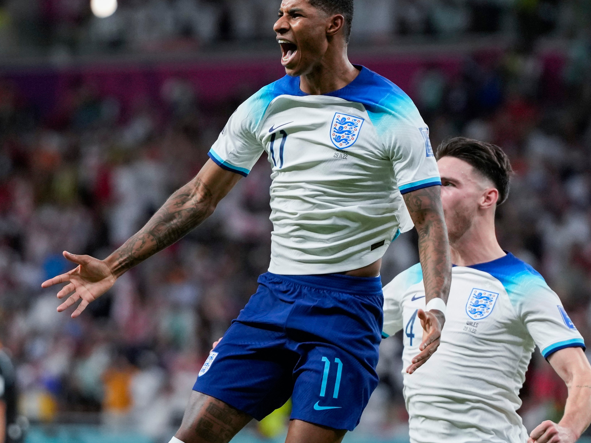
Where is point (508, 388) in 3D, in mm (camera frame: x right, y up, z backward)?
(918, -718, -8246)

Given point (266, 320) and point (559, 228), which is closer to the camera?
point (266, 320)

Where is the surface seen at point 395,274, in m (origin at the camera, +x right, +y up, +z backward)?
(1.19, -0.63, -22.62)

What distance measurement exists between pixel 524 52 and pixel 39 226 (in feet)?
25.3

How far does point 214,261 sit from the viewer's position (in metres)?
25.7

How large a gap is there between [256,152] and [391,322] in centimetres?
134

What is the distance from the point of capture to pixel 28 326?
1017 inches

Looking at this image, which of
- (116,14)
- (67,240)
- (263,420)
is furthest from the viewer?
(116,14)

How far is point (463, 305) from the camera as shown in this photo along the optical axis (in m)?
8.42

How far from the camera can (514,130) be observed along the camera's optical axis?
82.4 ft

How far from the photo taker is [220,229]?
87.8ft

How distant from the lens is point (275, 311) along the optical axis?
7.40m

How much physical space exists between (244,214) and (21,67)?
30.4 ft

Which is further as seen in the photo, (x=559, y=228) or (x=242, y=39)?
(x=242, y=39)

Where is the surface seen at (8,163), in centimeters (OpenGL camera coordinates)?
(-469, 95, -3129)

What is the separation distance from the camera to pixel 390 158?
24.1 feet

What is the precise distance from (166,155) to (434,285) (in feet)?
72.2

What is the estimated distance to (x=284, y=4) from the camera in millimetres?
7477

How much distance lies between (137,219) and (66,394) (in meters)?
4.66

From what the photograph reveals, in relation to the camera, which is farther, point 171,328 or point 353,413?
point 171,328

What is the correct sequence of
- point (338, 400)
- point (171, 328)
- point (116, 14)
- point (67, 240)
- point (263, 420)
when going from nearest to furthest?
point (338, 400) < point (263, 420) < point (171, 328) < point (67, 240) < point (116, 14)

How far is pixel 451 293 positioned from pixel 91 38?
1033 inches

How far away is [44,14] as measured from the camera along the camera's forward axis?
36.4 m
